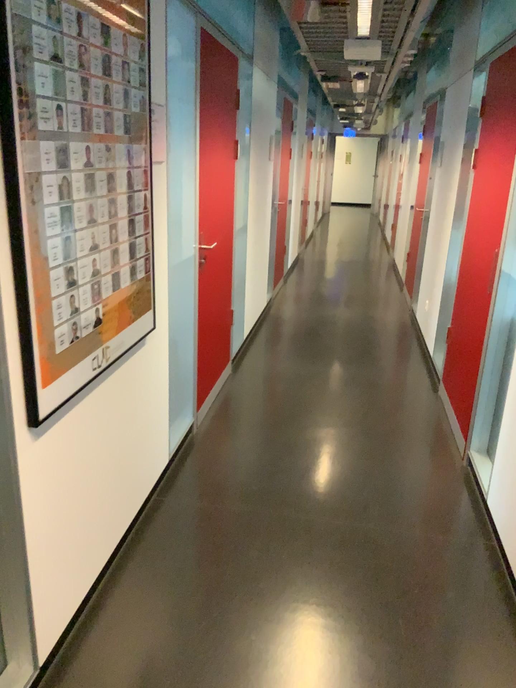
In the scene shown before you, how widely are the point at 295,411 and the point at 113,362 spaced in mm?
1847

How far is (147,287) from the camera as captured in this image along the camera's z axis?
7.48 ft

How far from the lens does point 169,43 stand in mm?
2506

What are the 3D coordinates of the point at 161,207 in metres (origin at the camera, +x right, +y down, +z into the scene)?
(-0.38, -0.51, 2.26)

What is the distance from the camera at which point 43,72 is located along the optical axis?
1.38m

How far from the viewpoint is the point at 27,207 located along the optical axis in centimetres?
135

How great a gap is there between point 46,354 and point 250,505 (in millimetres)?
1449

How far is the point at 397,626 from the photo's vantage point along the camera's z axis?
1999mm

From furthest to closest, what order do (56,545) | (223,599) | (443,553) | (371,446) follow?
1. (371,446)
2. (443,553)
3. (223,599)
4. (56,545)

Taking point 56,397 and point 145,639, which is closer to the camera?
point 56,397

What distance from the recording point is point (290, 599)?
2090mm

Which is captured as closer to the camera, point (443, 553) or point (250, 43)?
point (443, 553)

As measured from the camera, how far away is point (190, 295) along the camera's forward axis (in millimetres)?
3066

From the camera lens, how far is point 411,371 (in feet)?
14.5

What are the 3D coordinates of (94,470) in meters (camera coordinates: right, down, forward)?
(-0.55, 0.45, 1.95)

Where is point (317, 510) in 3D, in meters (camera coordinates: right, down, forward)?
(0.28, 0.80, 2.63)

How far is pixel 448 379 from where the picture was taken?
131 inches

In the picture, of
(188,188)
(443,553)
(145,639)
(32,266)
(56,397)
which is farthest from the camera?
(188,188)

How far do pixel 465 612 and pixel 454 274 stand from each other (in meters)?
2.54

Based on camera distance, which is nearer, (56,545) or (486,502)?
(56,545)

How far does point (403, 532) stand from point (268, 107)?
369 cm

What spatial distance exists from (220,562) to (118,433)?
659mm

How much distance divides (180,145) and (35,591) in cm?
197
